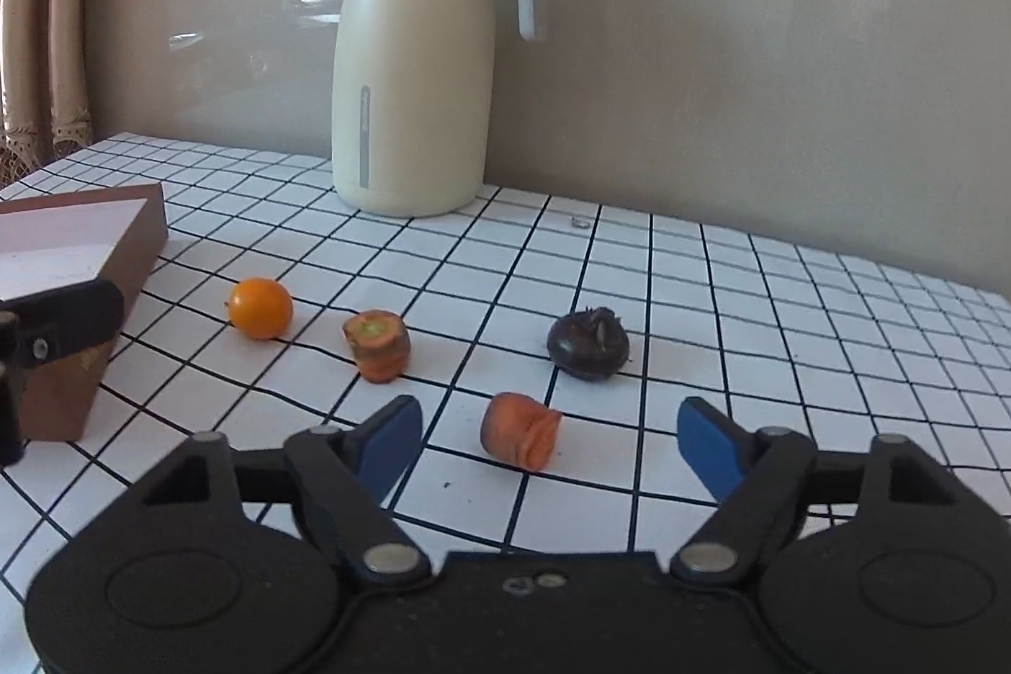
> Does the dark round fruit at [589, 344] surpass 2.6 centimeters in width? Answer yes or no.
Yes.
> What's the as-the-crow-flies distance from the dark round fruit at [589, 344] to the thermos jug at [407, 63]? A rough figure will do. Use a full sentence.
The 3D distance between the dark round fruit at [589, 344] and the thermos jug comes to 24 centimeters.
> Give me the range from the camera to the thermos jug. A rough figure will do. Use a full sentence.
From where the picture was taken, the thermos jug is about 36 centimeters away.
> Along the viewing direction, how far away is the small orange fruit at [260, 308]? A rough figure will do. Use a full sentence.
The z-distance from the camera to the small orange fruit at [260, 308] is 25 centimeters.
